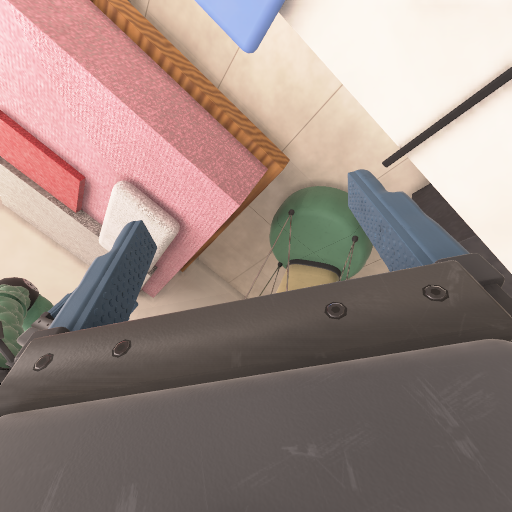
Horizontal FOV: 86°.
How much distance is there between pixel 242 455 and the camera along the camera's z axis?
0.04 m

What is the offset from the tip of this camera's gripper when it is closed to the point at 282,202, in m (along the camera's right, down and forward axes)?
(0.154, -0.275, 1.383)

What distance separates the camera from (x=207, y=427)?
0.05 metres

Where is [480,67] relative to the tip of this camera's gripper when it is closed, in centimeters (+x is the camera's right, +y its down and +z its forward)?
(27.3, -20.1, 17.6)

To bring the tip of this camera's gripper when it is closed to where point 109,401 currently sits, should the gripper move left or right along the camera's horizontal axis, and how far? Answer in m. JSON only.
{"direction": "left", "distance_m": 0.024}

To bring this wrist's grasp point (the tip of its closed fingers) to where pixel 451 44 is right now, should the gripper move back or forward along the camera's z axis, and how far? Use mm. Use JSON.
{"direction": "forward", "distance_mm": 173}

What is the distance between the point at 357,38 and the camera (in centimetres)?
35.2

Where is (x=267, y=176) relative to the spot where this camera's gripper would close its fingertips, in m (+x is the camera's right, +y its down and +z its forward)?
(0.058, -0.337, 1.096)

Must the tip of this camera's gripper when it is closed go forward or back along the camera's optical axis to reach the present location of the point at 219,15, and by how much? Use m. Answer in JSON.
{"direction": "forward", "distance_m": 0.217}

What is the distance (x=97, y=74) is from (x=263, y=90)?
628mm

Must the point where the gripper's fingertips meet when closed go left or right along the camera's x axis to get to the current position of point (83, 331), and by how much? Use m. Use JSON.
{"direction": "left", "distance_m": 0.040}

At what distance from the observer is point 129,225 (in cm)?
14.6

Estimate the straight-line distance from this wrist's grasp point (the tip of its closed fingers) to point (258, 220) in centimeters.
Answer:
155.6

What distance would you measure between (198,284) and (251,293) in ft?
1.44

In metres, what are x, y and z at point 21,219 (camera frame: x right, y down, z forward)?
(-1.422, -0.221, 1.665)

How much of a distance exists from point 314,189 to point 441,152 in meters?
0.95

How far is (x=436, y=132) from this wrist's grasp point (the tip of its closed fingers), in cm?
38.2

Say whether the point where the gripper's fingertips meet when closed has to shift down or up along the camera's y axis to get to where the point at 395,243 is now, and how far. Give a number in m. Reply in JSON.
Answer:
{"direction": "down", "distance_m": 0.019}

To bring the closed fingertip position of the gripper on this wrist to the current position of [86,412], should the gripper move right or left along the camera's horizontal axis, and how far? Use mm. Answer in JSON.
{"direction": "left", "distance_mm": 27}

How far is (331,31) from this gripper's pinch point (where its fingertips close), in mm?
355
